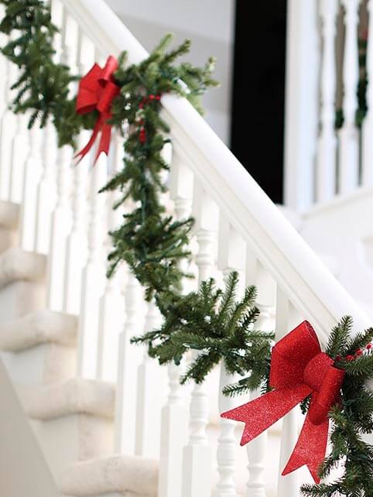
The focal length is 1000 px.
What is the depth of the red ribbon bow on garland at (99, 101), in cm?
236.7
